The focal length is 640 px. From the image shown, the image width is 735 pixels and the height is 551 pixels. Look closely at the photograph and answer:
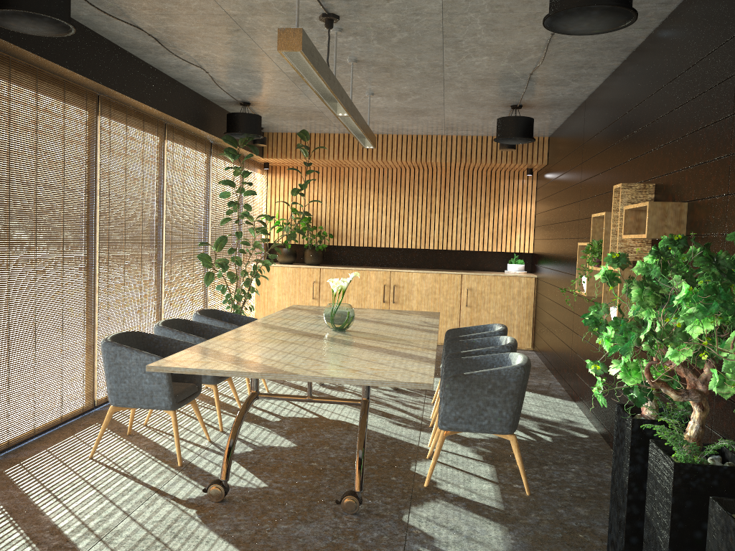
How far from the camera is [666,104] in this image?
460 centimetres

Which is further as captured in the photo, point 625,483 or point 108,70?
point 108,70

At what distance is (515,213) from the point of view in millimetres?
11287

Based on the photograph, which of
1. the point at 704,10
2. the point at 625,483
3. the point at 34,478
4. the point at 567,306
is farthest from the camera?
the point at 567,306

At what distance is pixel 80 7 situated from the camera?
195 inches

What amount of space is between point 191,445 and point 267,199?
709 centimetres

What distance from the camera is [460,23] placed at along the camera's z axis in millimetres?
4987

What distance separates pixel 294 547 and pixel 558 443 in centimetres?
300

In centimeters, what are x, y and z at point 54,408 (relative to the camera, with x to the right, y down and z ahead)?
(-275, 117, 559)

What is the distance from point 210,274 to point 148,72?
3074 mm

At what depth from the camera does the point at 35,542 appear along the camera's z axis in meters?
3.60

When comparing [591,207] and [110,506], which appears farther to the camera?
[591,207]

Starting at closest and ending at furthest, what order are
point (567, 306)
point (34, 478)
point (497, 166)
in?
1. point (34, 478)
2. point (567, 306)
3. point (497, 166)

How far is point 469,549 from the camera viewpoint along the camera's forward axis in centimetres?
370

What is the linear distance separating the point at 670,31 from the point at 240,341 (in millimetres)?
3962

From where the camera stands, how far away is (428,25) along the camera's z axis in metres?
5.06

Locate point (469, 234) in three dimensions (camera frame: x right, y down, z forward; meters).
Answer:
(1.82, -0.73, 11.40)

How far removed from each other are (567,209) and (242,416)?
545cm

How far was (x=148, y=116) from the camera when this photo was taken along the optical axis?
23.2ft

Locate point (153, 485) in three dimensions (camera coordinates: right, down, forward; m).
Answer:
(-1.50, 1.47, 4.47)

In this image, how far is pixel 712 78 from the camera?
150 inches

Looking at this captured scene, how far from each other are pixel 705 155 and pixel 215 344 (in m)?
3.60

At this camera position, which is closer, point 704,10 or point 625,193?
point 704,10
